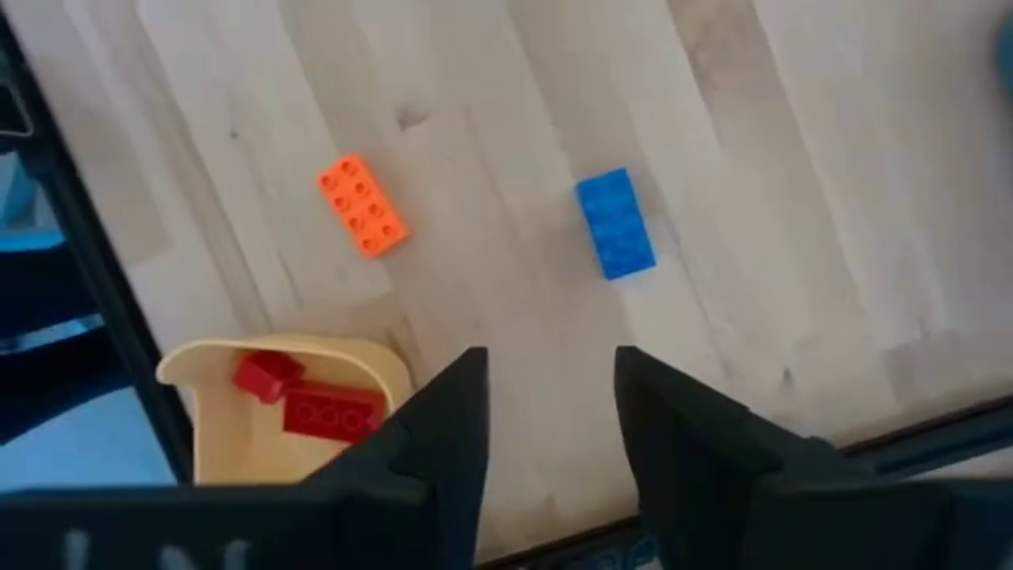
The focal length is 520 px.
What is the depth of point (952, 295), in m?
0.323
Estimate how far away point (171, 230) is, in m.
0.367
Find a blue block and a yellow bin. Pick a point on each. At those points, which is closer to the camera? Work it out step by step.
Blue block: pixel (607, 197), depth ≈ 32.0 cm
Yellow bin: pixel (247, 452), depth ≈ 36.2 cm
Comparison: 32.0 < 36.2
Closer: blue block
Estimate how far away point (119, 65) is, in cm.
35.8
